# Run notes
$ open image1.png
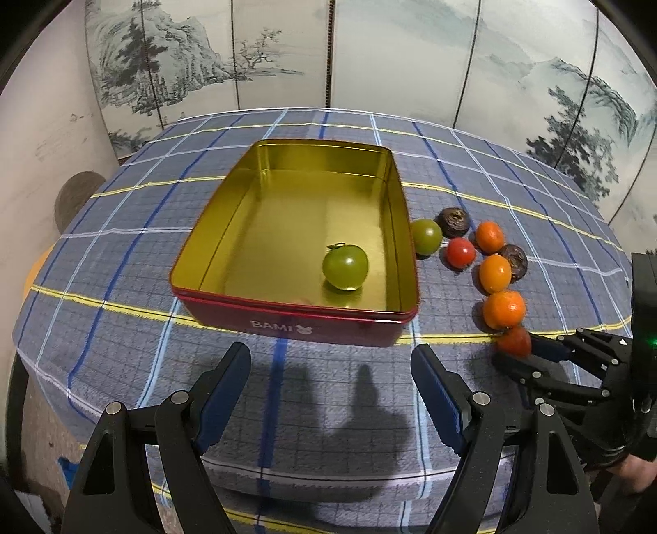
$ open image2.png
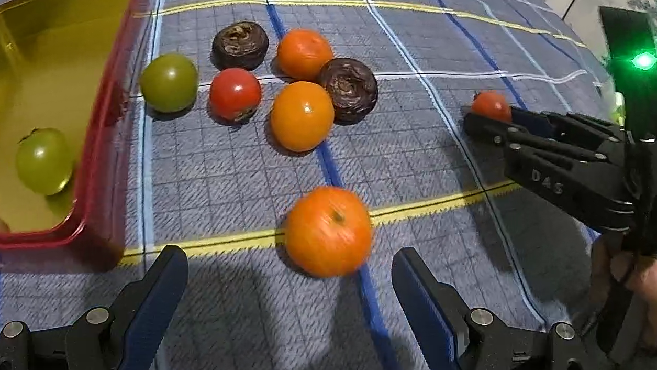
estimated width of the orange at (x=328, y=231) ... 40 millimetres
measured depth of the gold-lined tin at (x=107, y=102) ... 137 millimetres
